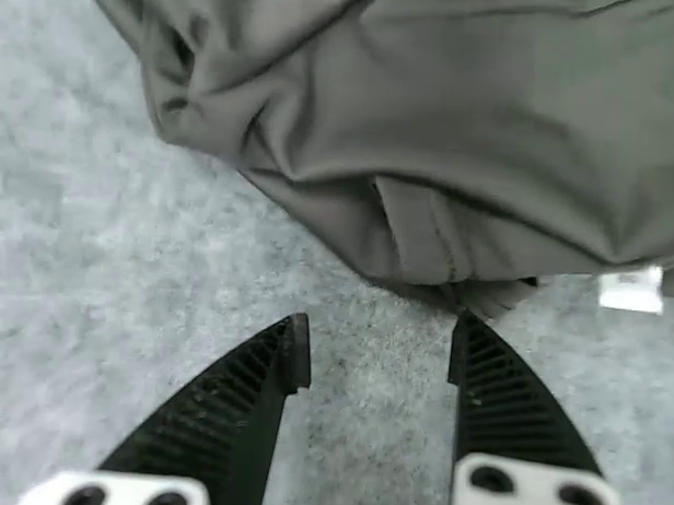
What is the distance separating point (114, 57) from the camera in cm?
15.1

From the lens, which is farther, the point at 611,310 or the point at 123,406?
the point at 611,310

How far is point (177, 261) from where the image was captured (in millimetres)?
155

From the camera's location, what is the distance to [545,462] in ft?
0.262

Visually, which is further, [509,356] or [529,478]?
[509,356]

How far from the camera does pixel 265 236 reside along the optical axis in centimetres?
16.2

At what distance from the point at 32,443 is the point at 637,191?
0.644ft

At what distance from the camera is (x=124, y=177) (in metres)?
0.151

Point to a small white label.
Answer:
[631,290]

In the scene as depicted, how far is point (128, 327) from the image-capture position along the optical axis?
15.1 centimetres

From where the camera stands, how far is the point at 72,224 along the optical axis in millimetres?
148

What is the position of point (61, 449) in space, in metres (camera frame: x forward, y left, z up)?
(0.146, 0.081, -0.058)

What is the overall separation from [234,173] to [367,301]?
0.061m

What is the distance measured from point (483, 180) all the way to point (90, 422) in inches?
5.38

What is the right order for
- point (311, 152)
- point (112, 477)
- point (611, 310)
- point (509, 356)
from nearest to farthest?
1. point (112, 477)
2. point (509, 356)
3. point (311, 152)
4. point (611, 310)

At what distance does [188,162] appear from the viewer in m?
0.157

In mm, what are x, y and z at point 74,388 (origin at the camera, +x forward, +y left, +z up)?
(148, 78, -41)

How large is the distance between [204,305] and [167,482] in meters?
0.087
